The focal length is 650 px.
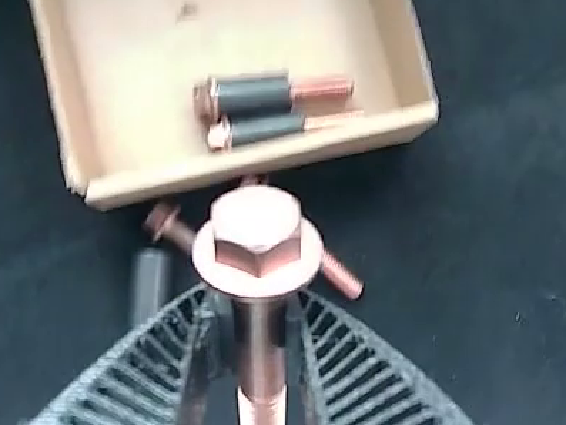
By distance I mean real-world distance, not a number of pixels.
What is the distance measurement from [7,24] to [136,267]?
133 millimetres

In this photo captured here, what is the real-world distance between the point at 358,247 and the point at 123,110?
12.3cm

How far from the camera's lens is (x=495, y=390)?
29.6cm

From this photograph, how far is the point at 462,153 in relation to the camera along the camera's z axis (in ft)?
1.025

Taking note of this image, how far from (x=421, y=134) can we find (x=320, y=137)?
61mm

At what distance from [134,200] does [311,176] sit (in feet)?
0.267

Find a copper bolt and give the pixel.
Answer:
(255, 308)

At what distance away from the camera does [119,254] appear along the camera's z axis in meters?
0.287

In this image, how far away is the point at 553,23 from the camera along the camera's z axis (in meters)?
0.330

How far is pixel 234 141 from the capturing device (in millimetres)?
281

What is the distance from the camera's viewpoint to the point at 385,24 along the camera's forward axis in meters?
0.306

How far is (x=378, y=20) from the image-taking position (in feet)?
1.018

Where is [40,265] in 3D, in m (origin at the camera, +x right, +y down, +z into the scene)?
(-0.102, 0.023, 0.280)

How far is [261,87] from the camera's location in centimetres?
28.7

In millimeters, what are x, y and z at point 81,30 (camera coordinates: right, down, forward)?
(-90, -81, 294)
